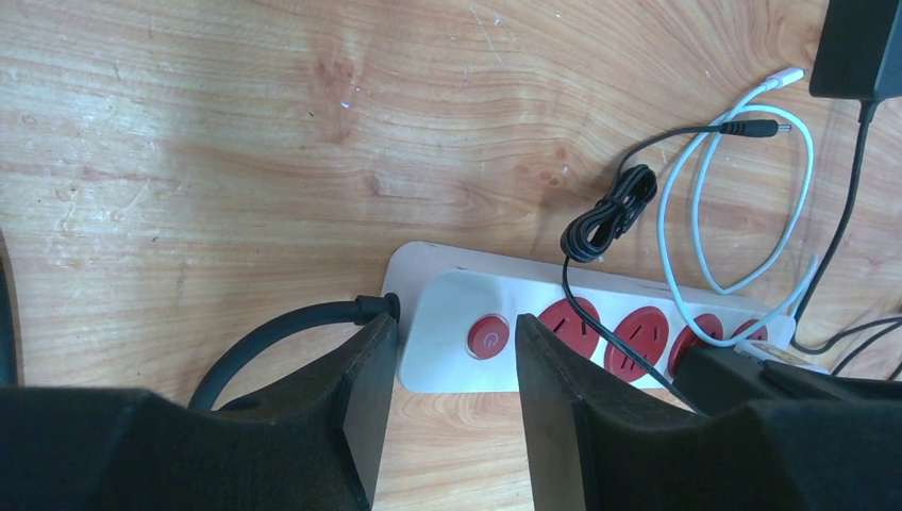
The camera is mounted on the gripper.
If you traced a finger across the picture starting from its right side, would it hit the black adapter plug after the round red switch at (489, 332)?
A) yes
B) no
B)

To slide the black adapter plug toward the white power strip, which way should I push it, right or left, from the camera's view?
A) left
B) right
A)

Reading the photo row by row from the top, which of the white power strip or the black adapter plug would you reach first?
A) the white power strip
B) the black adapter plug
B)

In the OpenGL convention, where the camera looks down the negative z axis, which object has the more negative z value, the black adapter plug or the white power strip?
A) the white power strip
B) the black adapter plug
B)

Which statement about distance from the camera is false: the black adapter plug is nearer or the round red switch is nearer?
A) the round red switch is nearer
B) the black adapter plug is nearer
B)

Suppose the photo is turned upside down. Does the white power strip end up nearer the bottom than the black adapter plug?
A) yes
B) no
B)

